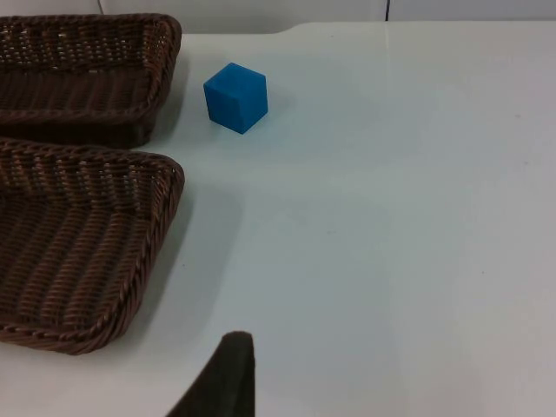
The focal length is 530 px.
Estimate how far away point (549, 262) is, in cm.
45.5
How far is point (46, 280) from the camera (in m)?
0.457
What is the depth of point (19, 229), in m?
0.496
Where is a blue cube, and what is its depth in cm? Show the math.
Location: (236, 97)
Opposite edges: (203, 84), (267, 110)
Apparent size = sqrt((267 - 203)**2 + (110 - 84)**2) = 69 px
Actual size ~ 7.7 cm
Depth = focal length * actual size / apparent size = 530 * 7.7 / 69 = 59.1 cm
